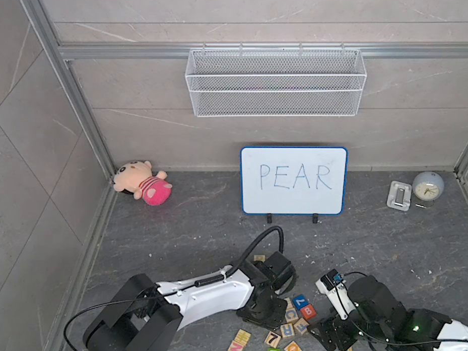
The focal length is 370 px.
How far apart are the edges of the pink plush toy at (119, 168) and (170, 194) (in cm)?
17.3
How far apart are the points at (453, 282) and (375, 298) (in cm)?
48.5
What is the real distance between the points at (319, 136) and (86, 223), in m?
0.778
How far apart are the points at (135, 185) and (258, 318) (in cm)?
58.6
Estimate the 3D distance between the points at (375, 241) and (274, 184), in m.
0.336
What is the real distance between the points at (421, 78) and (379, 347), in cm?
71.8
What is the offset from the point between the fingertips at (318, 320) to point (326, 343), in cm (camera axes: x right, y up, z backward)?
0.4, -1.5, 9.3
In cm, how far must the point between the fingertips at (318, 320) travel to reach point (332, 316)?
9.8
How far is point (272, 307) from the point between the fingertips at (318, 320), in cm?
10.9
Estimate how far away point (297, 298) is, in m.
0.933
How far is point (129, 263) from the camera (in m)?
1.013
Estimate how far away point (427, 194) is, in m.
1.112
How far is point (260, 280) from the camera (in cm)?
64.7
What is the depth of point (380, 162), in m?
1.267
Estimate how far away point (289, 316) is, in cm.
90.3
